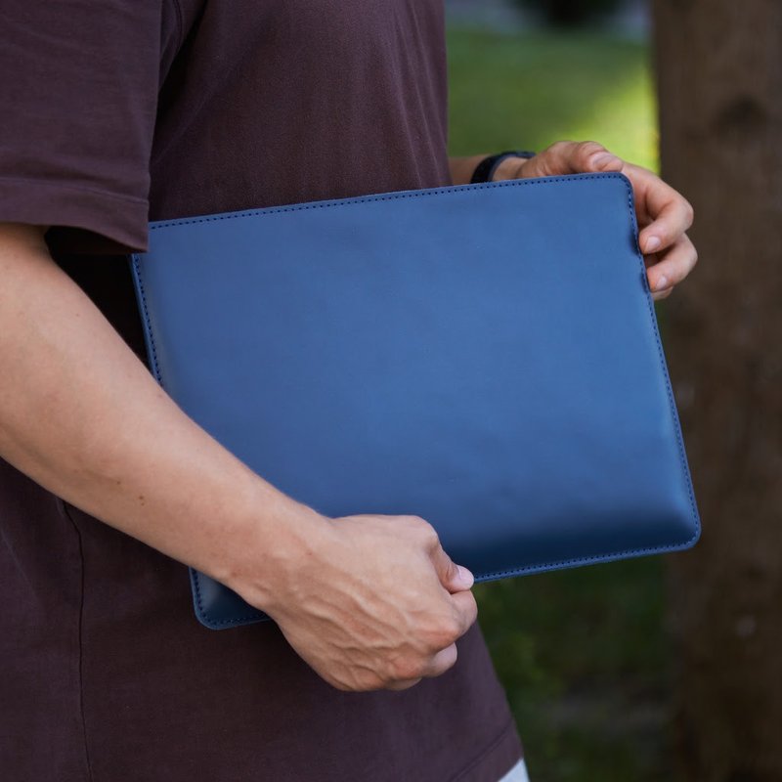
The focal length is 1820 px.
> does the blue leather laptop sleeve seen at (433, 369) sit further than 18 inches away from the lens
Yep.
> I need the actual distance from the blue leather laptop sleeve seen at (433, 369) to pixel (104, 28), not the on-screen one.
11.5 inches.
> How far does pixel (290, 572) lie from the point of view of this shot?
40.1 inches.
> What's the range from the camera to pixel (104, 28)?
38.5 inches.
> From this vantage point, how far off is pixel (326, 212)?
44.0 inches.
